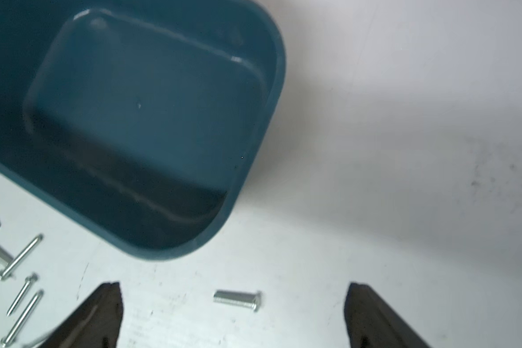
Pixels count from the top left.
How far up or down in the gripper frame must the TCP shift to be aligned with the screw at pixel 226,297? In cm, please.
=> Down: 11.2 cm.
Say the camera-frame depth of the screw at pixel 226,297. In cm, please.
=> 21.8 cm.
